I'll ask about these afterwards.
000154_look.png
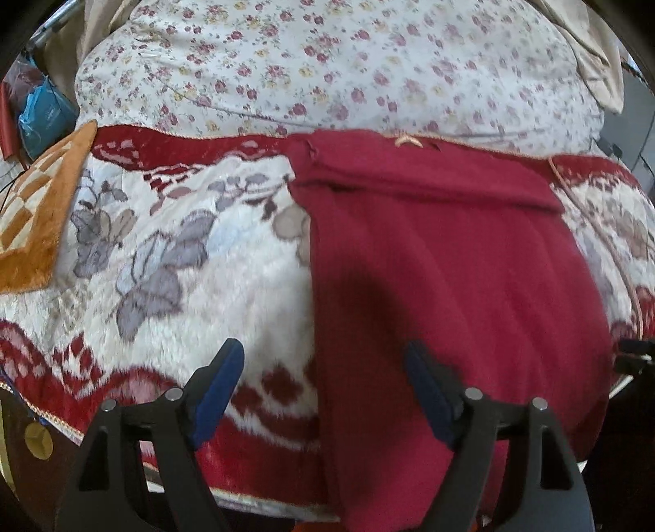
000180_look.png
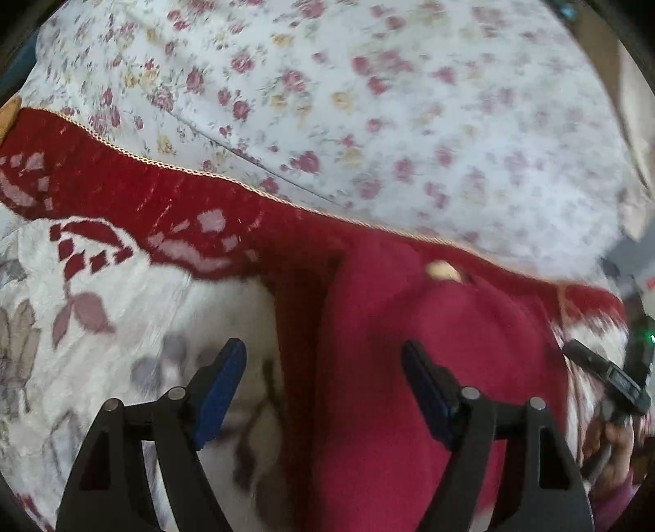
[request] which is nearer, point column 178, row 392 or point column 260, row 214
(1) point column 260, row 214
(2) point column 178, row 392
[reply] 2
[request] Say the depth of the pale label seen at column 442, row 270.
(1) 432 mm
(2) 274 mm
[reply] 2
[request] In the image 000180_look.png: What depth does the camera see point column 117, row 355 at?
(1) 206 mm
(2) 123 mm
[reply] 2
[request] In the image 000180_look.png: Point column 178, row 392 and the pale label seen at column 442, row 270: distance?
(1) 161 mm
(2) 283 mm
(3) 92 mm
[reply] 2
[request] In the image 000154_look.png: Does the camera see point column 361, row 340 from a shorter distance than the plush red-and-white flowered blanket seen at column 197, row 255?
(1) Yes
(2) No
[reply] 1
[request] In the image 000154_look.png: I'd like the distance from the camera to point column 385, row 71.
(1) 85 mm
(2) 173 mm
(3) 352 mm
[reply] 3
